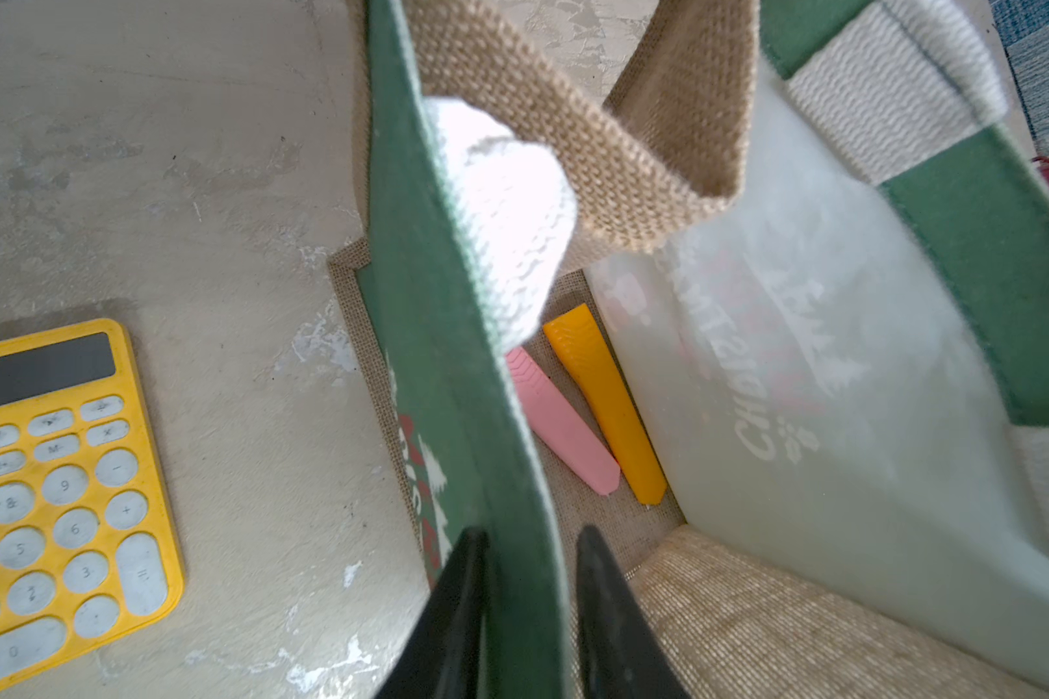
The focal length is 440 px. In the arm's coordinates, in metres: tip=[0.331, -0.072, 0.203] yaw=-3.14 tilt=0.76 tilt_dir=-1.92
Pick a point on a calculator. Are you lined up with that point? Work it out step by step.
Calculator: pixel (54, 540)
Spot straight below the gripper: (439, 458)
Gap right in the picture ≈ -0.173 m
Gap up in the picture ≈ -0.027 m
Picture right, in the arm's axes = (cos(yaw), sin(yaw)) = (cos(-3.14), sin(-3.14)) = (-1.000, -0.002)
Picture up, in the arm's axes = (-sin(yaw), cos(yaw)) = (0.002, -1.000)
Move = gap right · picture right + gap up · picture up = -0.173 · (-1.000, -0.002) + (-0.027) · (0.002, -1.000) = (0.173, 0.027) m
Goal = tip + move = (0.331, -0.072) + (0.173, 0.027) = (0.504, -0.045) m
Length of the move = √(0.173² + 0.027²) = 0.175 m
Lined up (within 0.02 m)? 0.175 ≥ 0.02, so no
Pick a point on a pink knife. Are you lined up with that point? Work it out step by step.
Pink knife: pixel (551, 416)
Spot straight below the gripper: (439, 458)
Gap right in the picture ≈ 0.070 m
Gap up in the picture ≈ 0.024 m
Picture right, in the arm's axes = (cos(yaw), sin(yaw)) = (cos(-3.14), sin(-3.14)) = (-1.000, -0.002)
Picture up, in the arm's axes = (-sin(yaw), cos(yaw)) = (0.002, -1.000)
Move = gap right · picture right + gap up · picture up = 0.070 · (-1.000, -0.002) + 0.024 · (0.002, -1.000) = (-0.070, -0.024) m
Goal = tip + move = (0.331, -0.072) + (-0.070, -0.024) = (0.261, -0.096) m
Length of the move = √((-0.070)² + (-0.024)²) = 0.074 m
Lined up (within 0.02 m)? 0.074 ≥ 0.02, so no
